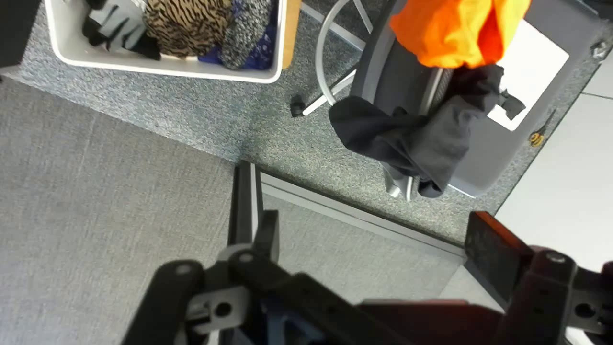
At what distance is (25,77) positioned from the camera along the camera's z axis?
1.354 meters

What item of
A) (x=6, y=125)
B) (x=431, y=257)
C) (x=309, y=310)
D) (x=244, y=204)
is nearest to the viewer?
(x=309, y=310)

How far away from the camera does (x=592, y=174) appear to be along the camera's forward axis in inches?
60.21

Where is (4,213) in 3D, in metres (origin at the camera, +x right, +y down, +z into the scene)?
(-1.329, 0.172, 1.540)

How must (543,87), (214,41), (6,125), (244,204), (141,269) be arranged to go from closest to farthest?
(214,41)
(543,87)
(244,204)
(6,125)
(141,269)

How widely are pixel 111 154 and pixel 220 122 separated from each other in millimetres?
476

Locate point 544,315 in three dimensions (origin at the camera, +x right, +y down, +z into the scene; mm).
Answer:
(55, 33, 82)

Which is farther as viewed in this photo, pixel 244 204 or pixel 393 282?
pixel 393 282

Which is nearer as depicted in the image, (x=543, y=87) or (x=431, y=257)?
(x=543, y=87)

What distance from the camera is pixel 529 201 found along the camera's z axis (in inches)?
68.77

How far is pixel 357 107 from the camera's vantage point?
17.09 inches

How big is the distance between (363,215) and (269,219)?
65.97 inches

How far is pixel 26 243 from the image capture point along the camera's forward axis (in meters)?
1.596

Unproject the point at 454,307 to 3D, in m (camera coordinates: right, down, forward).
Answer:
(0.039, 0.036, 0.095)

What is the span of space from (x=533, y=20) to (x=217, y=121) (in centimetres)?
113.5

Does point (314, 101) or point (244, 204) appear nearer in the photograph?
point (244, 204)

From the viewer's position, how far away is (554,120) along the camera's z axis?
1.767m

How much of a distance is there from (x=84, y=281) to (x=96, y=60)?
1.443m

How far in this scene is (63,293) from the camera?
1.700 m

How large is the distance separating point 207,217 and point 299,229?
0.450 meters

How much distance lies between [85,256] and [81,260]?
1.24 inches

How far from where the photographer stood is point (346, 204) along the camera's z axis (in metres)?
1.777

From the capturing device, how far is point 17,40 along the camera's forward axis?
124.9 centimetres
